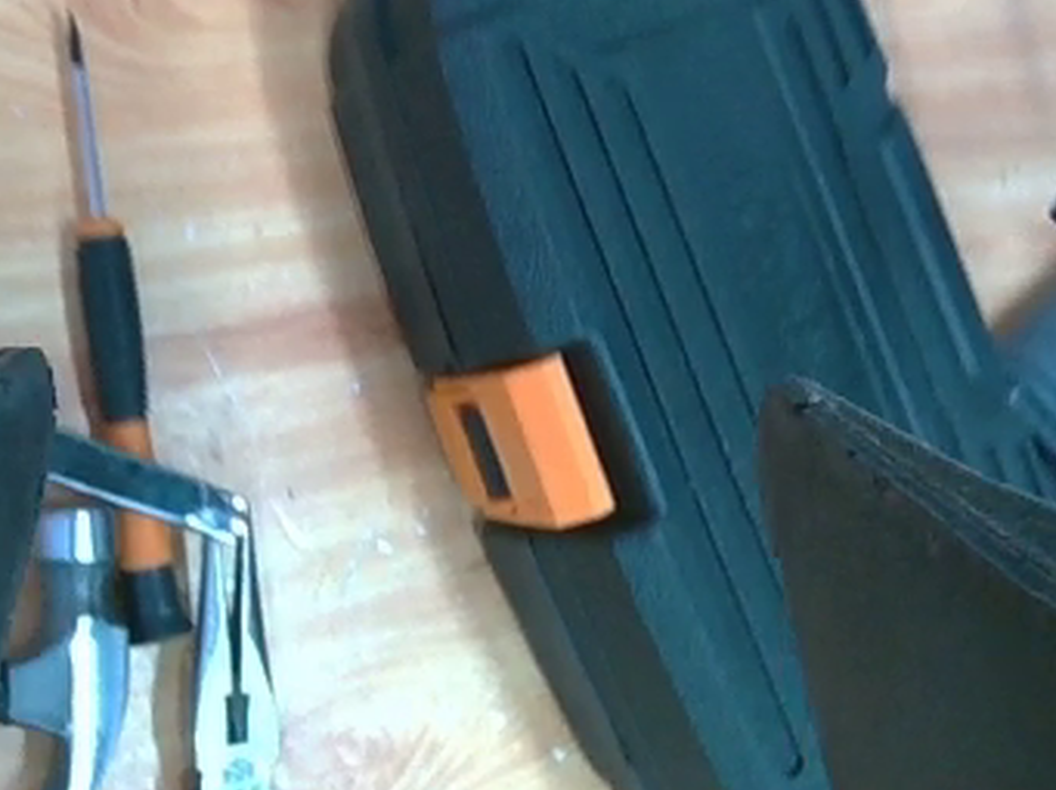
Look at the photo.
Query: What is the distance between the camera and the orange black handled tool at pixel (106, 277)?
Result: It's 10.6 inches away.
